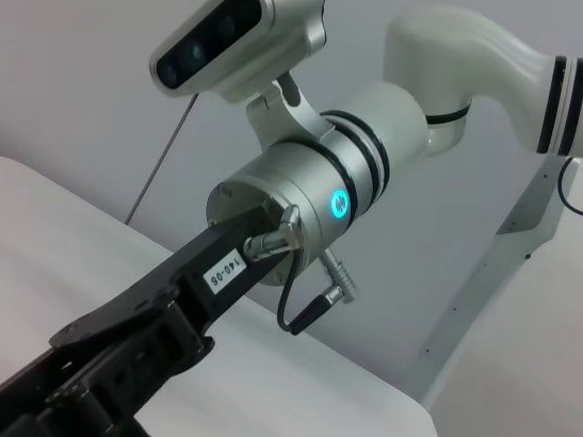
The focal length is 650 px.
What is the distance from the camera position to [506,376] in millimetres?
2318

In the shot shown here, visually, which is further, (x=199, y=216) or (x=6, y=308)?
(x=199, y=216)

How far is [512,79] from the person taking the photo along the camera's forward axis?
0.438 meters

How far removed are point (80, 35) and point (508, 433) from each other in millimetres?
2163

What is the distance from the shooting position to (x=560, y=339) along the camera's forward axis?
226.4 centimetres

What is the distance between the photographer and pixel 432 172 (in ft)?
2.443

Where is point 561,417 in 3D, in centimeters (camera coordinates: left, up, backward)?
(-94.0, -69.6, -231.5)

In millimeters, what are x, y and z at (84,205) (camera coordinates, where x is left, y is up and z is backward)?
(238, 15, -742)

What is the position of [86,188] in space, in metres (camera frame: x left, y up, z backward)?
(0.245, 0.037, -0.774)

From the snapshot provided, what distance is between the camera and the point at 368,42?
72.6 cm

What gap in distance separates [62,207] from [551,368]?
2.034 metres

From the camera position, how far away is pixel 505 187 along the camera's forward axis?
2.439ft

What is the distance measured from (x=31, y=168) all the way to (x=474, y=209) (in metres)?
0.513

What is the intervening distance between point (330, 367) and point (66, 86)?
44.1 centimetres

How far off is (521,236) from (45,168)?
142.7cm

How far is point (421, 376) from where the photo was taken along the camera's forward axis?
75.66 inches

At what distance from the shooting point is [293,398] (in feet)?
1.852

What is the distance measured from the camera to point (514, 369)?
2307mm

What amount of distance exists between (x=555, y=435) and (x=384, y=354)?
186.0 centimetres

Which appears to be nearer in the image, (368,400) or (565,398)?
(368,400)

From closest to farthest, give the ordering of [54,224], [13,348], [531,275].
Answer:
[13,348] < [54,224] < [531,275]

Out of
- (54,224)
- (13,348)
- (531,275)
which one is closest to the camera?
(13,348)
